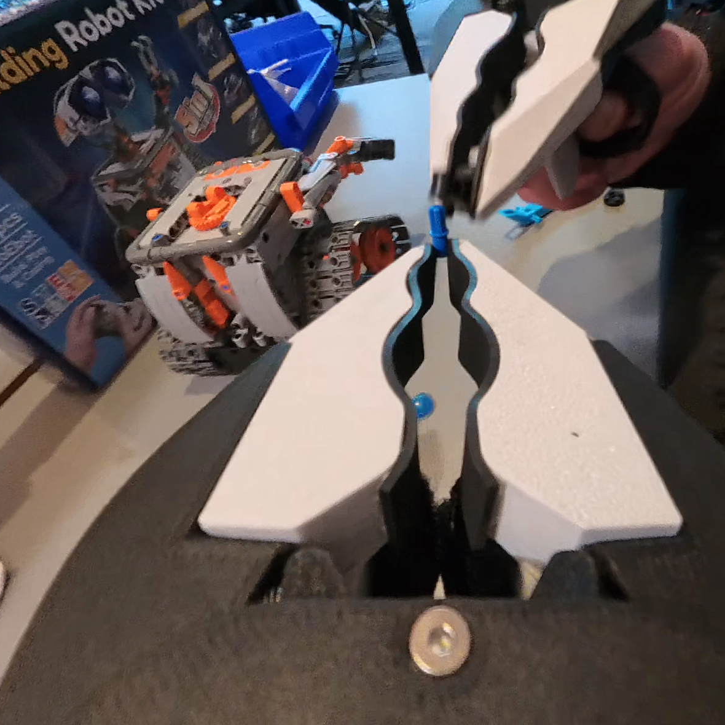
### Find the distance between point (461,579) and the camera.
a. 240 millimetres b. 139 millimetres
a

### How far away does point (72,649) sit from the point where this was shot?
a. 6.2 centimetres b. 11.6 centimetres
a

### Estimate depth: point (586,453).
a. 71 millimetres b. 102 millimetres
a

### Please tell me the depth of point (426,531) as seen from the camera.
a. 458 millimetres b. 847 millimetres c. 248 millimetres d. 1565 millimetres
c

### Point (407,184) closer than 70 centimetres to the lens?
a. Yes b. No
a

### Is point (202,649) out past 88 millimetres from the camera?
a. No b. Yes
a

